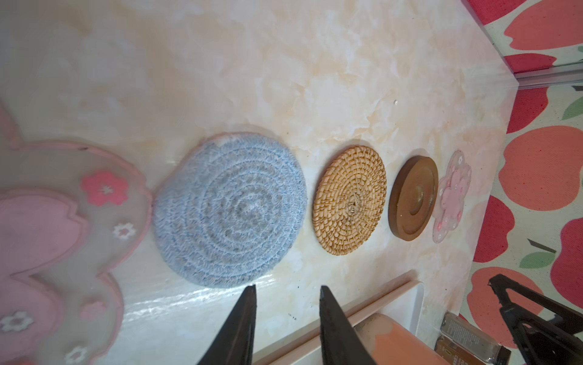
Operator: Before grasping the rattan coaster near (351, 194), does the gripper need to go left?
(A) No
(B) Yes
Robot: (A) No
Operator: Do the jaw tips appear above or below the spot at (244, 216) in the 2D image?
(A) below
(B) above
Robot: (A) below
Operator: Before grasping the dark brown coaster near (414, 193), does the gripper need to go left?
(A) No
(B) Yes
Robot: (A) No
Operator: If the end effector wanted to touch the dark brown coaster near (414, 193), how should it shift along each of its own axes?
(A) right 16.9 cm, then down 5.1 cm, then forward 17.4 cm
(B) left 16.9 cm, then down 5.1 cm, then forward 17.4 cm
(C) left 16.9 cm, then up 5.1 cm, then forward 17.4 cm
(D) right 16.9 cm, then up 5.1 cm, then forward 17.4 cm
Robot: (A) right 16.9 cm, then down 5.1 cm, then forward 17.4 cm
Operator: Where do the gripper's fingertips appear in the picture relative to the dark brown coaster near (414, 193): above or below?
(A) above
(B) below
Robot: (B) below
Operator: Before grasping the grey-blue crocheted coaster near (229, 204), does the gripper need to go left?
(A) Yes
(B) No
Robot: (A) Yes
